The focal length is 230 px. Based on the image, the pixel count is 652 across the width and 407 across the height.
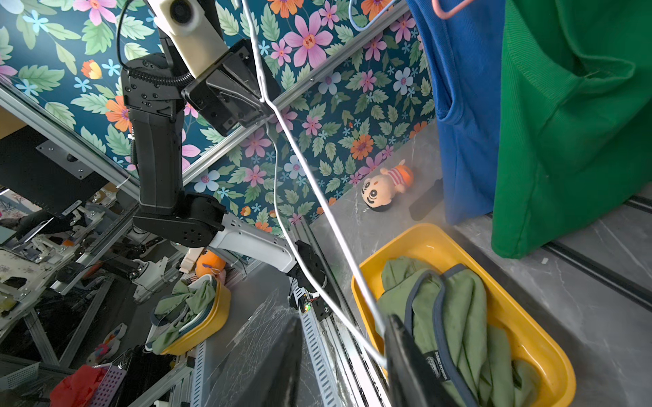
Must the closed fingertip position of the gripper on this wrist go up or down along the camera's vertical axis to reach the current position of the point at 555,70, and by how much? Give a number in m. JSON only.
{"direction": "up", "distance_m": 0.162}

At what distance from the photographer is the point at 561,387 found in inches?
12.13

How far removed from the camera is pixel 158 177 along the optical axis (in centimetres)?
37.3

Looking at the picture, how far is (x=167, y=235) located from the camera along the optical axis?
423 mm

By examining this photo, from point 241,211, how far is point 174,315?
1.299ft

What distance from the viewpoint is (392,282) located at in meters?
0.526

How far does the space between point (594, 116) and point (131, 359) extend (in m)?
1.822

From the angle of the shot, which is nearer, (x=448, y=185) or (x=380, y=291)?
(x=448, y=185)

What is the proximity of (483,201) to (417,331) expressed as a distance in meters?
0.293

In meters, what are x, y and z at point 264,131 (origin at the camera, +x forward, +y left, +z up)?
(0.748, 0.237, 0.207)

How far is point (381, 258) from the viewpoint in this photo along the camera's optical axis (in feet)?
1.885

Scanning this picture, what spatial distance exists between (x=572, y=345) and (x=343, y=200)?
25.93 inches

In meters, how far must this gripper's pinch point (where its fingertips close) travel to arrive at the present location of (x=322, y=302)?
0.574

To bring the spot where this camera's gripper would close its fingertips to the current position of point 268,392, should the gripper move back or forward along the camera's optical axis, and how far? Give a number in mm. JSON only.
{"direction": "back", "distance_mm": 37}

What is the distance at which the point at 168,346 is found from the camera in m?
0.684

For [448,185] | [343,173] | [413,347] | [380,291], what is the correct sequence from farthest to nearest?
[343,173]
[380,291]
[448,185]
[413,347]

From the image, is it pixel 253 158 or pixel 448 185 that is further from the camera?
pixel 253 158

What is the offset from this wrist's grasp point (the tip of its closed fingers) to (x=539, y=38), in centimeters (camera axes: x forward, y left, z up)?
(11.8, -18.8, 19.0)

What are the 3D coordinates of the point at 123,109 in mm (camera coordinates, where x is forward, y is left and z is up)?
(590, 553, 215)

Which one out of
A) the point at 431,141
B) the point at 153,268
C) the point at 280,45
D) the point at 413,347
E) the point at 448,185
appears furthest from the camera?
the point at 153,268

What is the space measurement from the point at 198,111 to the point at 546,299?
2.045ft

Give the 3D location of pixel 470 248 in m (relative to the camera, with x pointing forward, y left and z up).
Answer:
(0.533, -0.311, -0.110)

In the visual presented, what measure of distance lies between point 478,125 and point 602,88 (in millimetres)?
142

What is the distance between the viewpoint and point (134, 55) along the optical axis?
556 millimetres

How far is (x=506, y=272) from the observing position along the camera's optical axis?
0.469 m

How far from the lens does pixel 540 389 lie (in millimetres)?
338

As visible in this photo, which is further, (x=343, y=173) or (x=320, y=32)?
(x=343, y=173)
